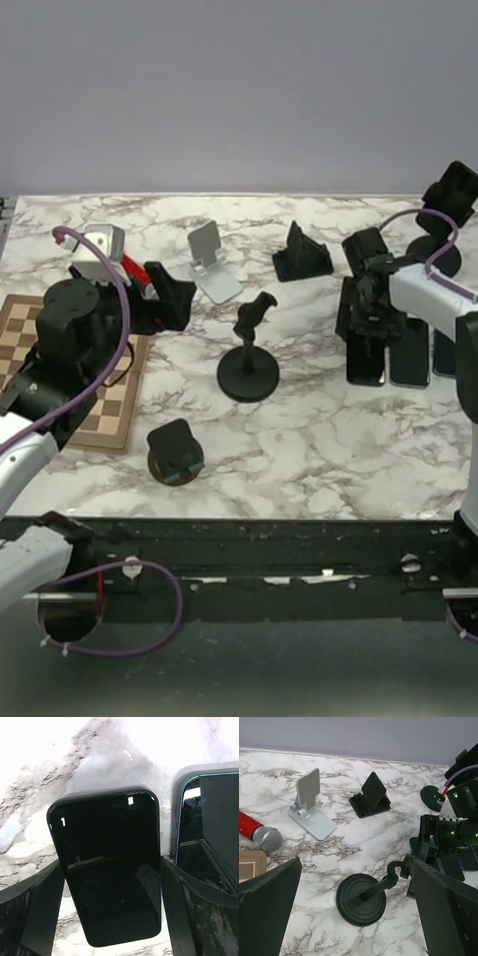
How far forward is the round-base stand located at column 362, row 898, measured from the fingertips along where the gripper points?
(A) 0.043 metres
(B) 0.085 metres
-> (B) 0.085 metres
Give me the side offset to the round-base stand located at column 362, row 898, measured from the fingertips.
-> Right by 0.004 metres.
